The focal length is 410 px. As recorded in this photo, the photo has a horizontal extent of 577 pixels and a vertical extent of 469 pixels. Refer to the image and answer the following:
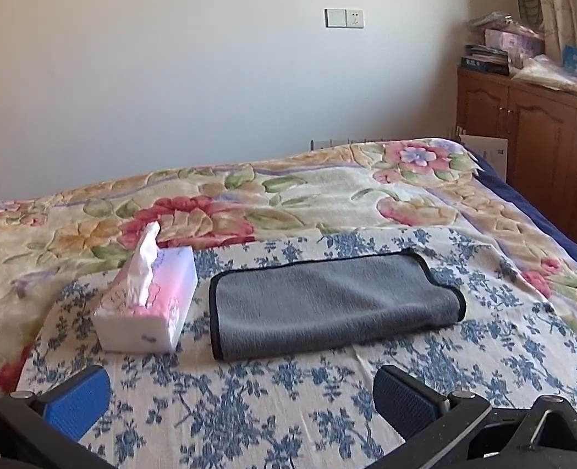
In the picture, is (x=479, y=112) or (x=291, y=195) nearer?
(x=291, y=195)

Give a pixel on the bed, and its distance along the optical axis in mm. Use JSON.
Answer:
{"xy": [406, 202], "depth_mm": 826}

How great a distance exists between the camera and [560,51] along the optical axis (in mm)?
1317

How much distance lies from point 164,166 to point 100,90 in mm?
440

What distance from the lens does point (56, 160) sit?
157.4 centimetres

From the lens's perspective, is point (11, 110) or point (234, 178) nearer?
point (234, 178)

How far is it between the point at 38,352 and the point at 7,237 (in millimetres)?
447

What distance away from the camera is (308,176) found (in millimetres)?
948

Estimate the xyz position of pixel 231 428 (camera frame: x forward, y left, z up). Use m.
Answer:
(0.331, 0.048, -0.170)

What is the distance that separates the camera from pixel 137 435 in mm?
319

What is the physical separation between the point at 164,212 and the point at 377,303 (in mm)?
524

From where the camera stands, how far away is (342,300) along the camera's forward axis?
0.483m

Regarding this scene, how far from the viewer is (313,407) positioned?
35.1 centimetres

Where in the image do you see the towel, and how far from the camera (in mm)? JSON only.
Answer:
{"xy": [331, 303], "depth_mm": 481}

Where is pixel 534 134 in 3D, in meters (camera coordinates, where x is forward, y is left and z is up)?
(1.344, -0.957, 0.404)

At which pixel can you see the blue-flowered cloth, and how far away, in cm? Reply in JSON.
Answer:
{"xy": [257, 410], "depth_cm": 34.9}

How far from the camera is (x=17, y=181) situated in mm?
1564

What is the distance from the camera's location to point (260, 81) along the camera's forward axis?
1631 mm

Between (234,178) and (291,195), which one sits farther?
(234,178)

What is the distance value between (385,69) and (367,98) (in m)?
0.161

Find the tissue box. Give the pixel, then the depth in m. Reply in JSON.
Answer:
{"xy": [150, 303], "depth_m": 0.413}
